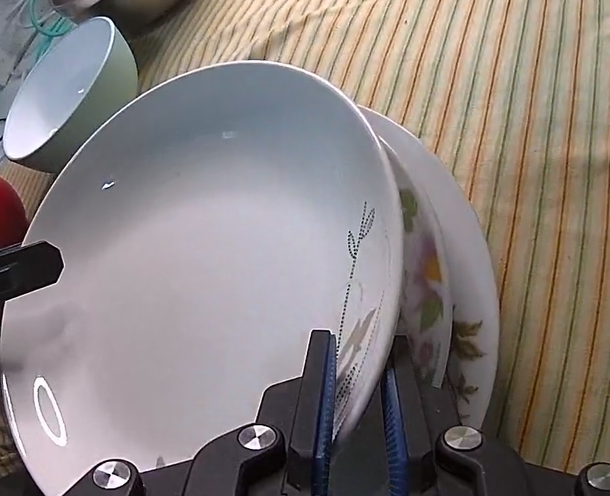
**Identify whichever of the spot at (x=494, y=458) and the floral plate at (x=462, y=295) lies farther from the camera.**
floral plate at (x=462, y=295)

